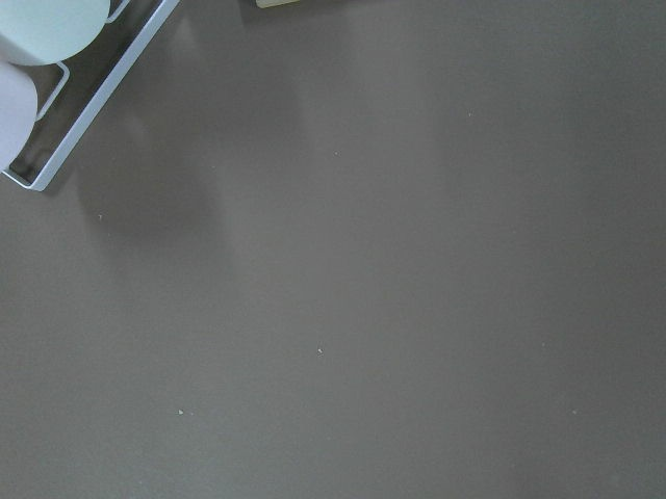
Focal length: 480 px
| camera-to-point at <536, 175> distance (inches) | 13.7 |
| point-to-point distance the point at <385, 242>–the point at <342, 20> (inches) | 6.4 |
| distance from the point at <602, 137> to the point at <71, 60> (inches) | 15.2 |
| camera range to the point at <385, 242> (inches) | 13.7 |
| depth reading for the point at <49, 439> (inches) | 13.8 |
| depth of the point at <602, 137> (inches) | 13.6 |
